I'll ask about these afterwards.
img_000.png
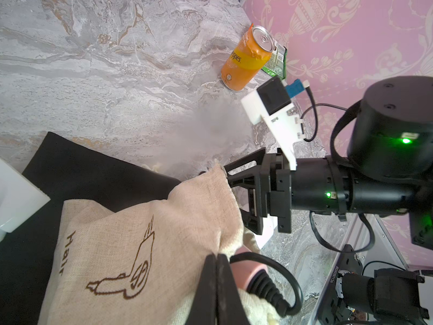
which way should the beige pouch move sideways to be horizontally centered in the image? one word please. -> Right.
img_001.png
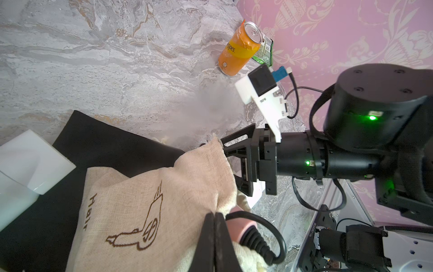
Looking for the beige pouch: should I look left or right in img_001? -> Left.
